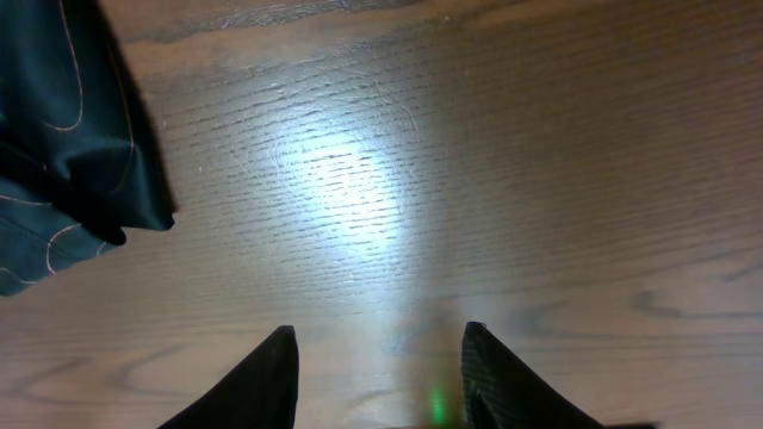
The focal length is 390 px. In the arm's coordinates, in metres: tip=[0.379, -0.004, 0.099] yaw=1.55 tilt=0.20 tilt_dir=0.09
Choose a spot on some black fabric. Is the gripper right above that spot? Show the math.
Black fabric: at (84, 188)
Spot straight below the gripper: (374, 149)
Offset right in the image ≈ -0.145 m
Offset up in the image ≈ -0.019 m
Image right, in the arm's axes = (cos(yaw), sin(yaw)) = (cos(1.55), sin(1.55)) = (0.021, 1.000)
Image up, in the arm's axes = (-sin(yaw), cos(yaw)) = (-1.000, 0.021)
Move = offset right * image right + offset up * image up = -0.145 * (0.021, 1.000) + (-0.019) * (-1.000, 0.021) = (0.016, -0.145) m
New position = tip + move = (0.379, -0.004) + (0.016, -0.145) = (0.395, -0.149) m
Length of the move = sqrt(0.016^2 + (-0.145)^2) = 0.146 m
Lined up (within 0.02 m)? 0.146 >= 0.02, so no
